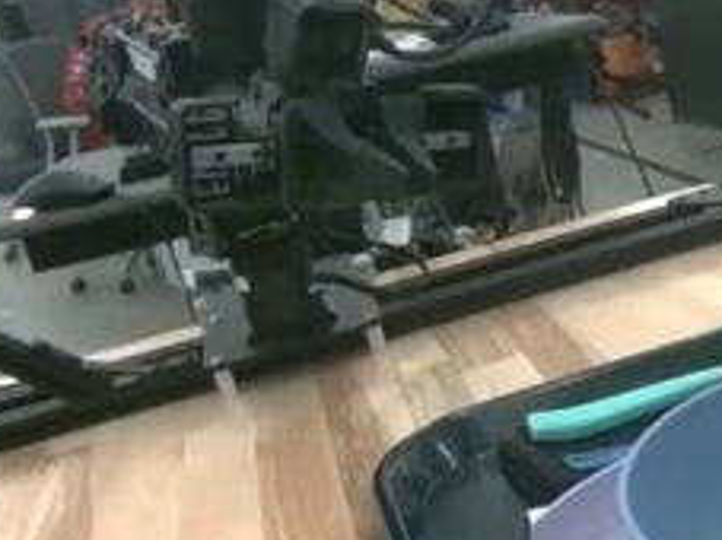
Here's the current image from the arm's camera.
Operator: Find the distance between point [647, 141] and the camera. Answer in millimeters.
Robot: roughly 4560 mm
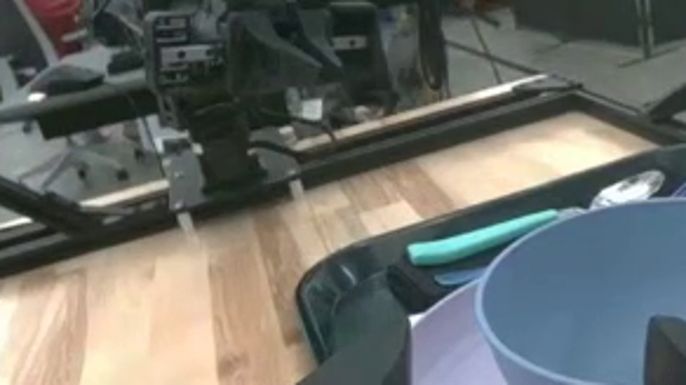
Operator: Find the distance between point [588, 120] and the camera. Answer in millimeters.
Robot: roughly 729 mm
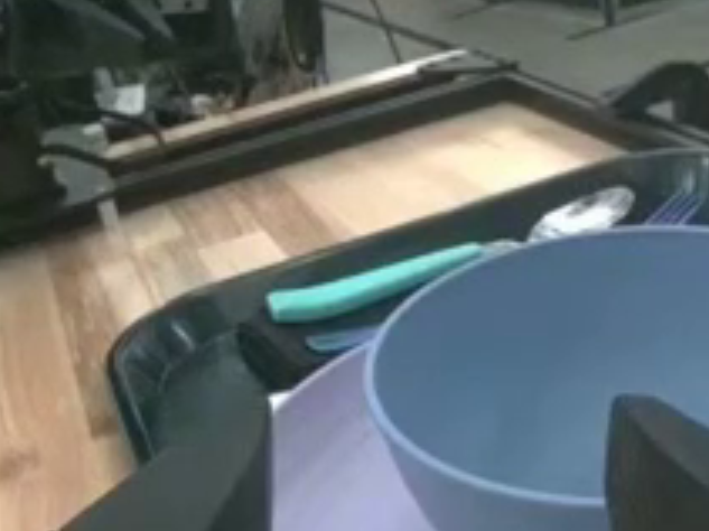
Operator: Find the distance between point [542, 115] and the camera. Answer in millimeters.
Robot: roughly 750 mm
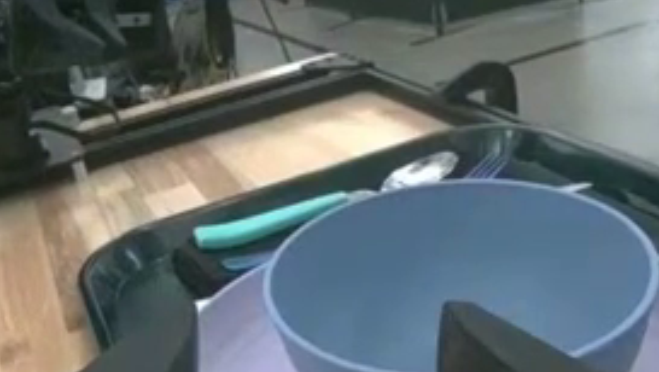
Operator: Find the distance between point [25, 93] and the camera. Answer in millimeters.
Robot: roughly 687 mm
